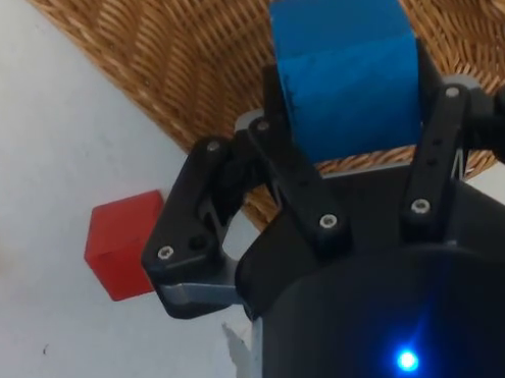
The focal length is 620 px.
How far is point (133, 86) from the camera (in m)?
0.313
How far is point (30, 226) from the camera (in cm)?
45.2
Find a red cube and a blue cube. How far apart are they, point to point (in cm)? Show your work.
Red cube: at (122, 223), depth: about 42.5 cm
Blue cube: at (331, 78), depth: about 19.3 cm
Difference in the image plane: about 13.8 cm
Depth difference = 42.5 - 19.3 = 23.2 cm
Total distance = sqrt(difference in the image plane^2 + depth difference^2) = sqrt(13.8^2 + 23.2^2) = 27.0 cm
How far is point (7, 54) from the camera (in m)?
0.365
